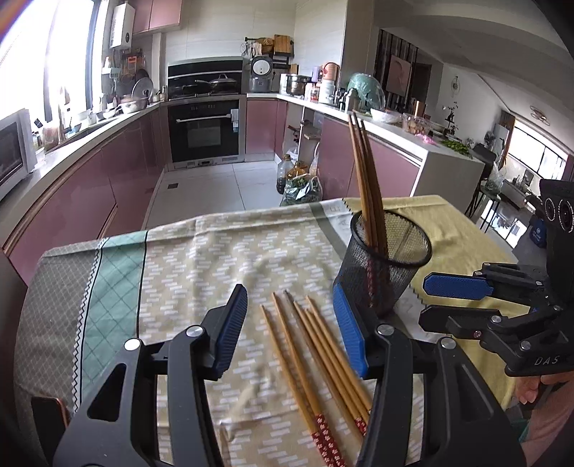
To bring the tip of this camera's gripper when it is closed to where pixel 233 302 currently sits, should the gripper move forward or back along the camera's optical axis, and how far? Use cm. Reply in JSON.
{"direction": "back", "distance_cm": 2.8}

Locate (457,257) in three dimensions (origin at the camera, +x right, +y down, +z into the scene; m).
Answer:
(0.316, 0.046, 0.326)

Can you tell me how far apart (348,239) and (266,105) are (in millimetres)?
2227

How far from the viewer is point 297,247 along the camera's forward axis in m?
0.32

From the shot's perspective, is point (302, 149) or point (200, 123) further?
point (200, 123)

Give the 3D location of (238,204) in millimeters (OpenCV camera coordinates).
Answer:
(-410, -219, 1729)

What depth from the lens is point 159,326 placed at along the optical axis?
7.62 inches

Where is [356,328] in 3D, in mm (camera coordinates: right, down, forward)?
(27, 39, 81)

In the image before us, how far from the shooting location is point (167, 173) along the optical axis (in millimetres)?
2107

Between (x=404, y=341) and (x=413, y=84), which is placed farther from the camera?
(x=413, y=84)

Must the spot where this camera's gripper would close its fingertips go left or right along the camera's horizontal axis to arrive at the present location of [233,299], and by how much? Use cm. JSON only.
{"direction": "left", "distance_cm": 2.8}

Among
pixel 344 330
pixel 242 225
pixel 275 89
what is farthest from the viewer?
pixel 275 89

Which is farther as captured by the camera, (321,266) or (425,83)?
(425,83)

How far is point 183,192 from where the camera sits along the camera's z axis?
1.82 m

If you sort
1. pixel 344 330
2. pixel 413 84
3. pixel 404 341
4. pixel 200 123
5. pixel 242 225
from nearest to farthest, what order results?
pixel 404 341 → pixel 344 330 → pixel 242 225 → pixel 200 123 → pixel 413 84

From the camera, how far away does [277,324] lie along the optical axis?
220 millimetres

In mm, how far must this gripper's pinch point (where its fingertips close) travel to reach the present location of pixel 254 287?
134

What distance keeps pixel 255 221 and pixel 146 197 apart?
1548mm

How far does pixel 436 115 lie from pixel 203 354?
5231mm

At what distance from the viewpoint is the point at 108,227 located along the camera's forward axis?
2.510ft

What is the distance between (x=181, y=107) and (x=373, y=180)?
230.0 cm

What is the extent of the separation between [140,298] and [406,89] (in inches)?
170.07

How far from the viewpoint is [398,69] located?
260.9 centimetres

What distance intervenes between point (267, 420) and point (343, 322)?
134mm

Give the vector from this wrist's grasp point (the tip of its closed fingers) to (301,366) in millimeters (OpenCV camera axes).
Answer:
(11, 92, 51)

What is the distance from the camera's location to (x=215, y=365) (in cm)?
6.6

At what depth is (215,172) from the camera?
216.8 cm
